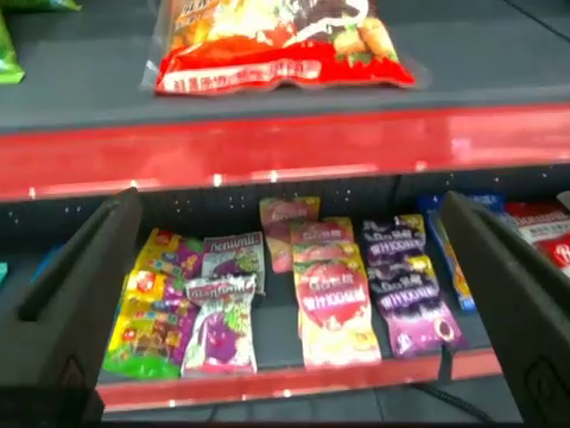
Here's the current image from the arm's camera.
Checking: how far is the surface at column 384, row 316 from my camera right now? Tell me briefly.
I'd estimate 600 mm.
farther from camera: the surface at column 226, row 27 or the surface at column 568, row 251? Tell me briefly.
Probably the surface at column 568, row 251.
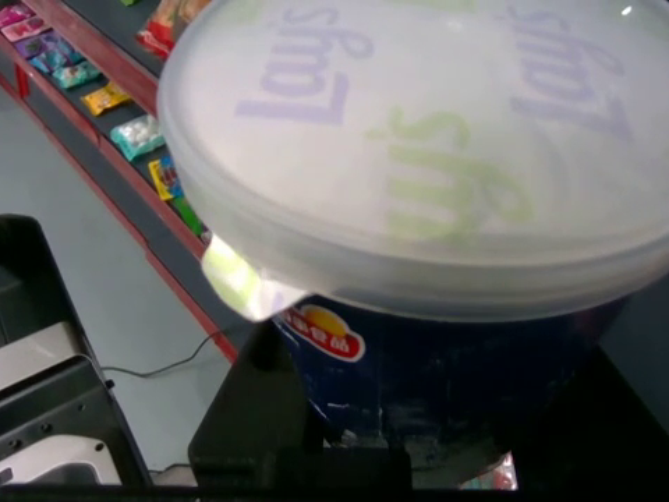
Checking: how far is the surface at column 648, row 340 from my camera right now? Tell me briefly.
I'd estimate 295 mm.
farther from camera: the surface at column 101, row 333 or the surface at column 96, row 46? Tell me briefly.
Probably the surface at column 101, row 333.
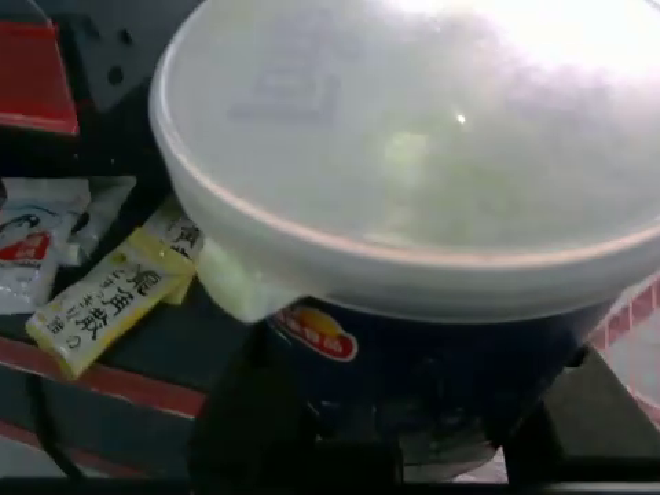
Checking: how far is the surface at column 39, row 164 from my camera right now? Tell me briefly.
I'd estimate 834 mm.
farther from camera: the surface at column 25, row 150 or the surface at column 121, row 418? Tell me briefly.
Probably the surface at column 121, row 418.
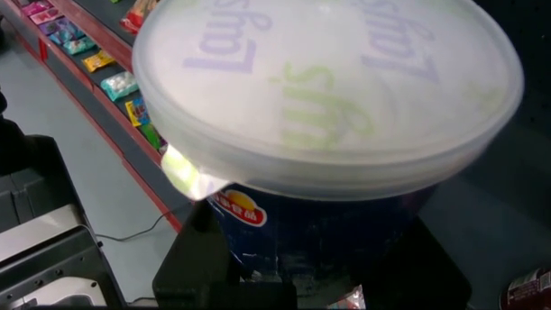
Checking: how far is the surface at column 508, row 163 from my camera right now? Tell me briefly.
I'd estimate 370 mm.
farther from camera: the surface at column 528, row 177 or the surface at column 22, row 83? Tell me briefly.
Probably the surface at column 22, row 83.
